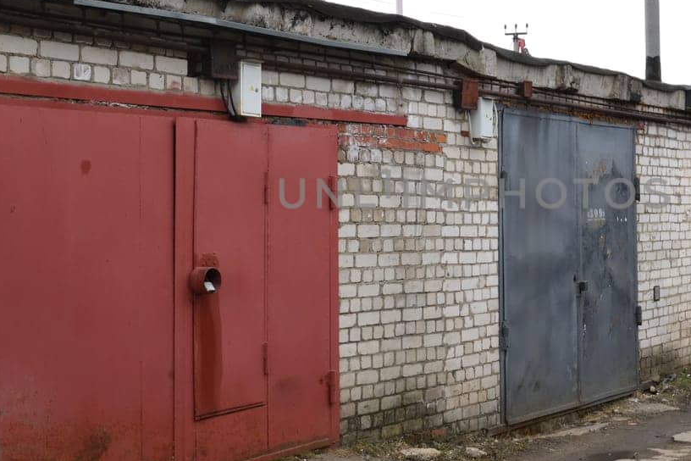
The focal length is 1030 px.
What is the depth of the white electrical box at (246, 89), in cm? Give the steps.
Opposite edges: (247, 60), (247, 117)
True size: about 37.0 cm
Size in pixels = 117 - 60 = 57 px
Distance = focal length * true size / size in pixels = 1030 * 37.0 / 57 = 668.6 cm
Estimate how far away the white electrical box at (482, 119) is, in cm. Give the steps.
Opposite edges: (482, 97), (483, 141)
True size: about 35.9 cm
Size in pixels = sqrt((483 - 482)^2 + (141 - 97)^2) = 44 px
Distance = focal length * true size / size in pixels = 1030 * 35.9 / 44 = 840.4 cm
